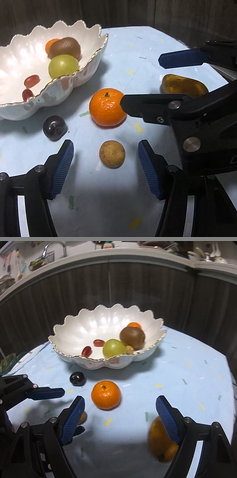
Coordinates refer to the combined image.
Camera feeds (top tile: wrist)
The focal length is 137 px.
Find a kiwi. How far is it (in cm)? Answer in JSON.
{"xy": [64, 48], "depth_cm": 21.8}
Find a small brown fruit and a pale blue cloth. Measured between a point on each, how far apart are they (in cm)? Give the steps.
Small brown fruit: at (111, 154), depth ~ 12.2 cm
Pale blue cloth: at (152, 49), depth ~ 28.6 cm
Gap in the image plane ~ 20.5 cm
Depth gap = 28.6 - 12.2 = 16.4 cm
Straight-line distance = sqrt(gap in the image plane**2 + depth gap**2) = sqrt(20.5**2 + 16.4**2) = 26.3 cm
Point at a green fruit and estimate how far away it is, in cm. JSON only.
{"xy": [63, 65], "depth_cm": 18.1}
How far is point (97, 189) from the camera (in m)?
0.118
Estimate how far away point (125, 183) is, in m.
0.120
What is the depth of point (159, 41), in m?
0.315
